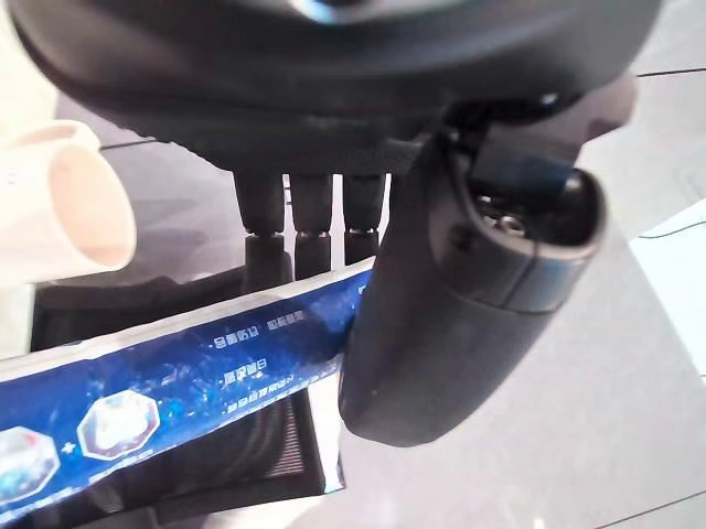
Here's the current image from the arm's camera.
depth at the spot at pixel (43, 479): 0.068m.
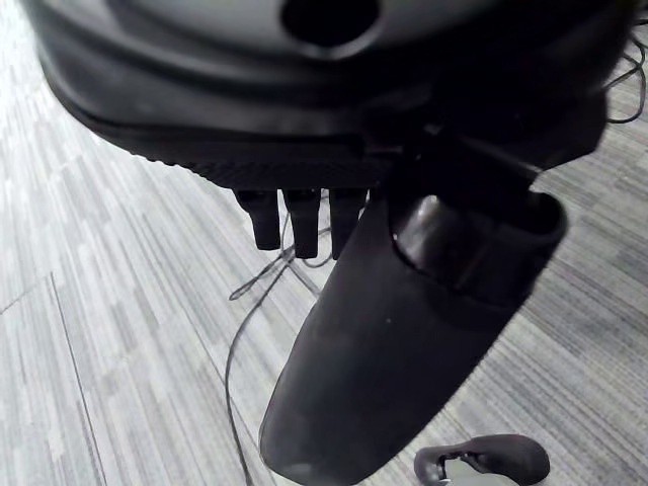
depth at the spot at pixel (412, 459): 0.474m.
